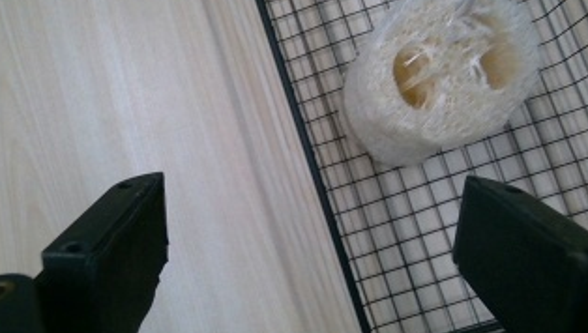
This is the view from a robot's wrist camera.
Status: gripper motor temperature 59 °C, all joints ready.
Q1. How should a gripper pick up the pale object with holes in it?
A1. Close the jaws gently around its outer sides so that it isn't crushed, and lift it clear of the mesh.

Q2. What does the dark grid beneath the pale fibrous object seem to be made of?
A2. It seems to be made of thin metal wire.

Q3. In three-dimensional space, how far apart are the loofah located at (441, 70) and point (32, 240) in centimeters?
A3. approximately 24.3 cm

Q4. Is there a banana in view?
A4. No, there is no banana in view.

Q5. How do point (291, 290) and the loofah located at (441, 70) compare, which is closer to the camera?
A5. the loofah located at (441, 70)

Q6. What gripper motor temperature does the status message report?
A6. 59 °C

